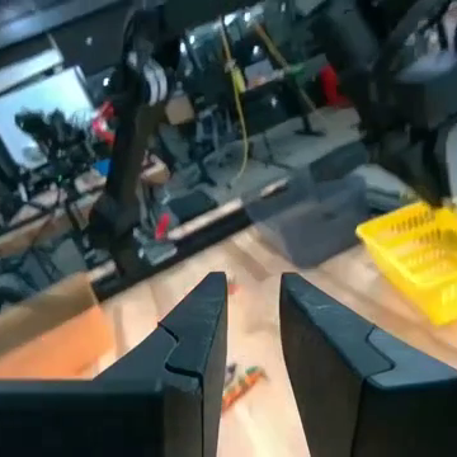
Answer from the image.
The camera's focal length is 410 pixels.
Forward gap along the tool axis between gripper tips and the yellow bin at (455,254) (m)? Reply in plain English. The approach-axis offset between the TCP and the yellow bin at (455,254) is 0.325 m.
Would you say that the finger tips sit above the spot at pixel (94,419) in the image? Yes.
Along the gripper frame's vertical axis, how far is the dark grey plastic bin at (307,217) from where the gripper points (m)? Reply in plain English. The up/down offset of the dark grey plastic bin at (307,217) from the tool axis, in gripper coordinates, is 0.117 m down.
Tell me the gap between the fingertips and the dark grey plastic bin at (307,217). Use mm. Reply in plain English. From the fingertips, the distance to the dark grey plastic bin at (307,217) comes to 429 mm.
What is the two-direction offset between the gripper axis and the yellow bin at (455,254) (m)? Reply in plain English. To line the gripper up with the yellow bin at (455,254) in its own frame, it should move 0.245 m to the right and 0.133 m down.
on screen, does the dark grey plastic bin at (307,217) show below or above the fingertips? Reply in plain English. The dark grey plastic bin at (307,217) appears above the fingertips in the picture.
